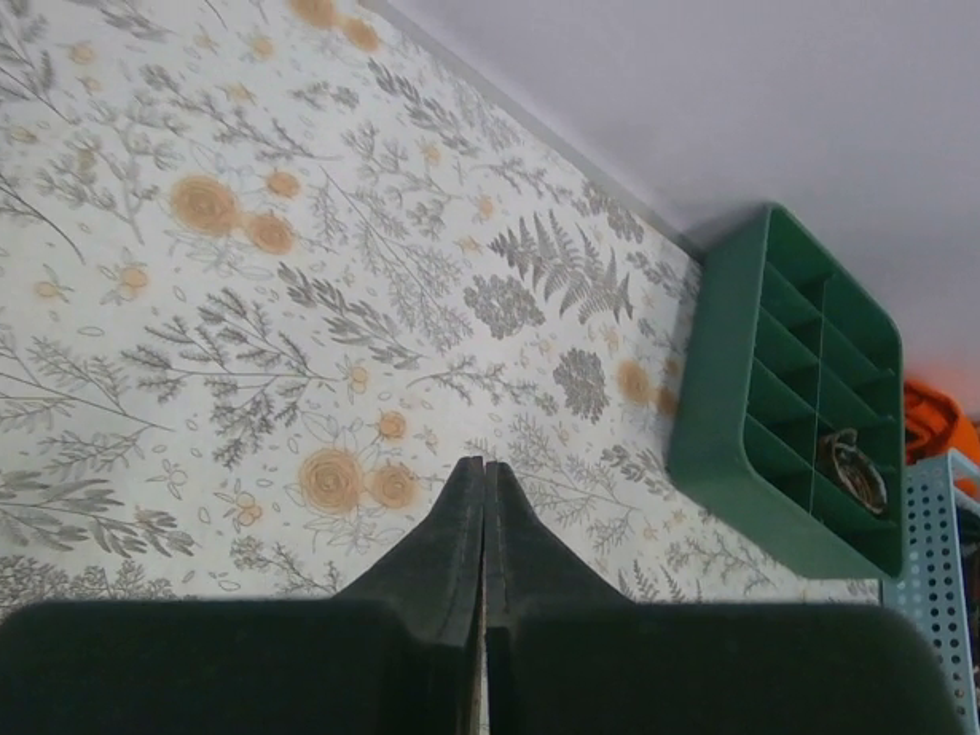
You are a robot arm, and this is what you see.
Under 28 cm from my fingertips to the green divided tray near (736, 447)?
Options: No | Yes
No
